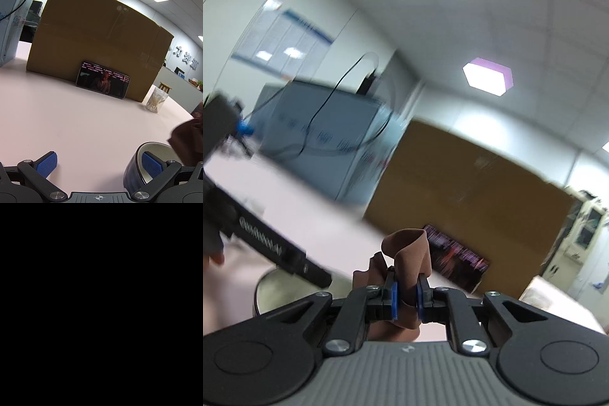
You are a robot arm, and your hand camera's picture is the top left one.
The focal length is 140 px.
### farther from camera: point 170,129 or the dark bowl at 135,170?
point 170,129

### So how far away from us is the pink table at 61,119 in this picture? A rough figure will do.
Depth: 23 cm.

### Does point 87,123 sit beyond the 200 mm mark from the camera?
yes

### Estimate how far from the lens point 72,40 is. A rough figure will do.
The camera is 36 cm from point 72,40.

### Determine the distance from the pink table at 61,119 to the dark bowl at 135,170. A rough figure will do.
It's about 15 cm.

